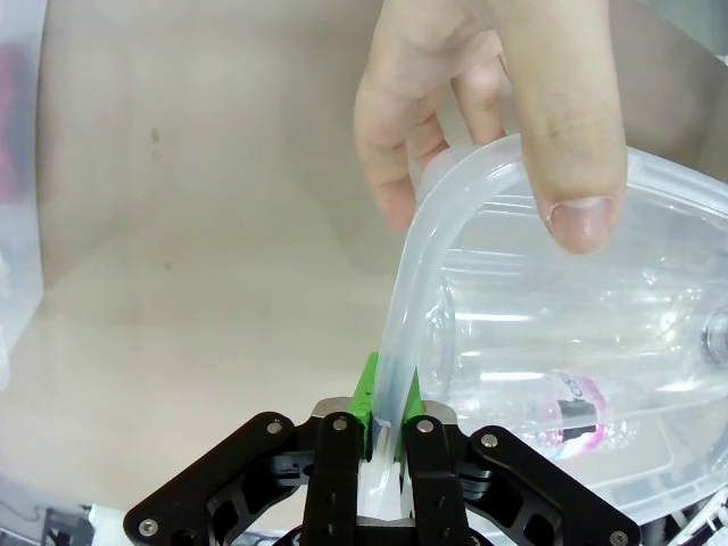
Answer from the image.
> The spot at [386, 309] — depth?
I'd estimate 12.0 in.
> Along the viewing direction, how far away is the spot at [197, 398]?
Close to 12.6 in.
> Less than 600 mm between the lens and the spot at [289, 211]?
yes
